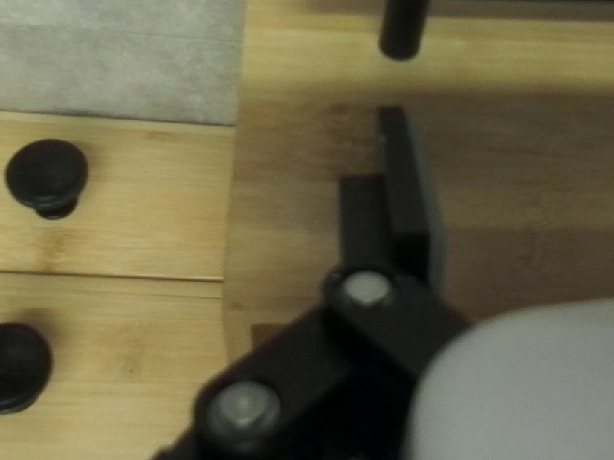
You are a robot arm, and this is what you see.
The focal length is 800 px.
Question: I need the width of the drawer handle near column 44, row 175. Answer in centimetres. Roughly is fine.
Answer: 3cm

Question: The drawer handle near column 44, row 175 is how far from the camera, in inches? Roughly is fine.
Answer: 13in

